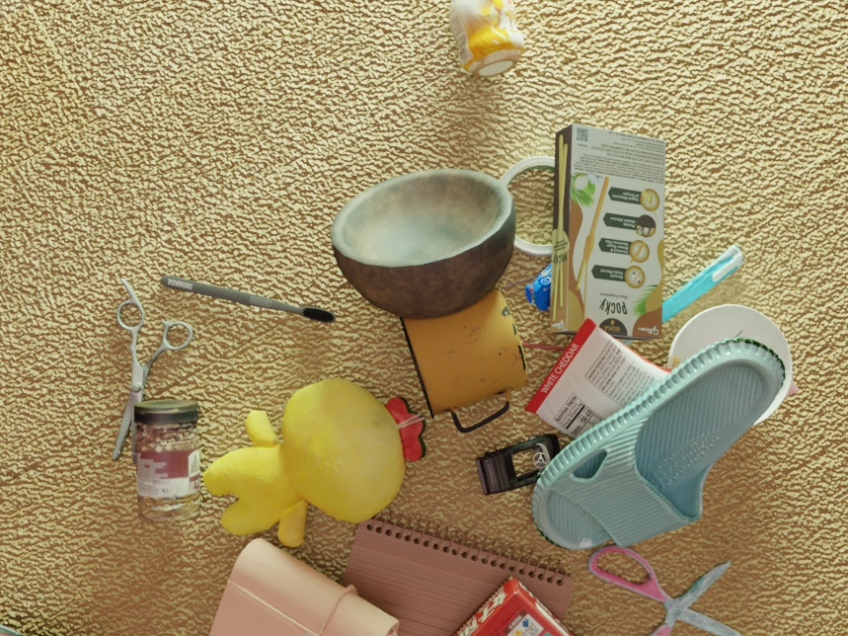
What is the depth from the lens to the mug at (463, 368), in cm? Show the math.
Edge pixels: (456, 312), (491, 421)
Real size parallel to the image plane ≈ 10.3 cm
Apparent size = √((491 - 456)² + (421 - 312)²) = 114 px
Focal length ≈ 910 px
Depth = focal length · real size / apparent size = 910 · 10.3 / 114 = 82.2 cm
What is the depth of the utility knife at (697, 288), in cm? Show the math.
Edge pixels: (660, 318), (741, 251)
Real size parallel to the image plane ≈ 10.1 cm
Apparent size = √((741 - 660)² + (318 - 251)²) = 105 px
Depth = focal length · real size / apparent size = 910 · 10.1 / 105 = 87.5 cm
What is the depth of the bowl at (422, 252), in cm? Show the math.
Edge pixels: (330, 240), (514, 240)
Real size parallel to the image plane ≈ 16.2 cm
Apparent size = 514 - 330 = 184 px
Depth = focal length · real size / apparent size = 910 · 16.2 / 184 = 80.1 cm
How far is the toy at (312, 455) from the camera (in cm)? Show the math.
Edge pixels: (221, 516), (423, 419)
Real size parallel to the image plane ≈ 20.3 cm
Apparent size = √((423 - 221)² + (516 - 419)²) = 224 px
Depth = focal length · real size / apparent size = 910 · 20.3 / 224 = 82.5 cm
